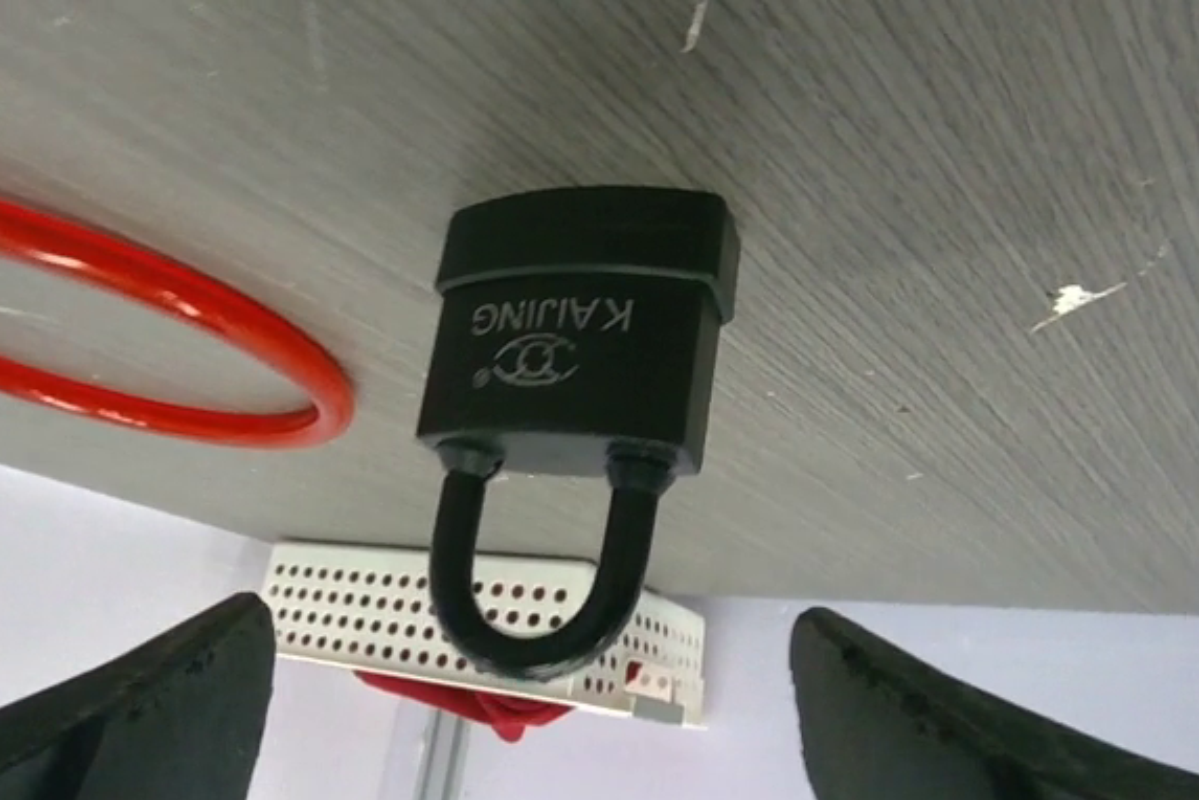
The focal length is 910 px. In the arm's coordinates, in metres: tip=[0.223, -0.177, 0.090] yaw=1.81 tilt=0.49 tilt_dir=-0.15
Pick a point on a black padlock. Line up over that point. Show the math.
Black padlock: pixel (589, 273)
Going straight down, the gripper lands at: (568, 412)
Offset right in the image ≈ -0.001 m
Offset up in the image ≈ 0.003 m
Image right, in the arm's axes = (cos(yaw), sin(yaw)) = (cos(1.81), sin(1.81)) = (-0.237, 0.972)
Image up, in the arm's axes = (-sin(yaw), cos(yaw)) = (-0.972, -0.237)
Move = offset right × image right + offset up × image up = -0.001 × (-0.237, 0.972) + 0.003 × (-0.972, -0.237) = (-0.003, -0.002) m
New position = tip + move = (0.223, -0.177) + (-0.003, -0.002) = (0.220, -0.179) m
Distance to move = √((-0.003)² + (-0.002)²) = 0.004 m
Lined up before moving (within 0.02 m)? 0.004 < 0.02, so yes
